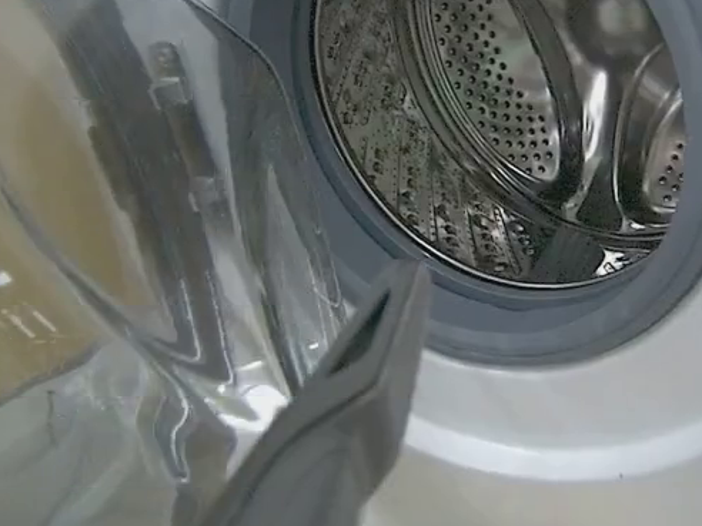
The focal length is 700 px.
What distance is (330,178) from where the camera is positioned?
551 mm

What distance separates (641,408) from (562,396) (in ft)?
0.18

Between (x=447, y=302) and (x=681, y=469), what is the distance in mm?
195

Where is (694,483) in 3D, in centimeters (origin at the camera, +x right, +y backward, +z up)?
(20.9, -40.1, -14.0)

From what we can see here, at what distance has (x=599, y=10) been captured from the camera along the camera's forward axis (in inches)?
27.11

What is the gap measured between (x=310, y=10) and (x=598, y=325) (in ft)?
0.94

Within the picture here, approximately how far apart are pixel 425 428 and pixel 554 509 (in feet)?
0.37

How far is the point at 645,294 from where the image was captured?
1.240 feet

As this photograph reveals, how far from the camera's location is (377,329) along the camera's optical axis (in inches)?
3.87

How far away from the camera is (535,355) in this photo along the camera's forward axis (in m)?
0.45

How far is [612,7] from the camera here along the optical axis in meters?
0.67

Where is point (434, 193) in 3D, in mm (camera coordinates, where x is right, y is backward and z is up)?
(87, -751, 75)

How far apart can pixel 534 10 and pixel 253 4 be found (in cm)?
37.8

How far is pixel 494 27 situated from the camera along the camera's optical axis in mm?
727

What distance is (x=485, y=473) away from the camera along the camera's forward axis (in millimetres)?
506

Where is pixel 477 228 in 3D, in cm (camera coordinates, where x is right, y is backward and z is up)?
(13.3, -75.3, 3.7)

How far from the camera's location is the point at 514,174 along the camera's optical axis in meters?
0.80

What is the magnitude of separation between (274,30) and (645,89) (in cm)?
39.4
